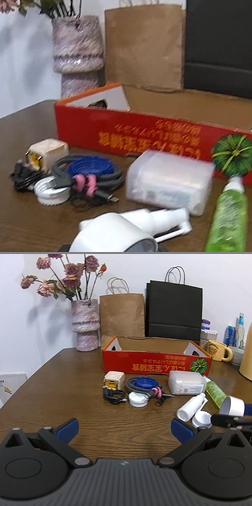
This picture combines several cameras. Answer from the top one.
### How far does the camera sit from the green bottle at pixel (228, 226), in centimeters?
20.8 cm

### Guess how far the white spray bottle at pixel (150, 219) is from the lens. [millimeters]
227 mm

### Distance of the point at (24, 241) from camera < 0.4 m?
Yes

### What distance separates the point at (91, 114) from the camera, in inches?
16.3 in

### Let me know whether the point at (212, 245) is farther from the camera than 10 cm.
Yes

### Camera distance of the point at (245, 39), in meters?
0.519 m

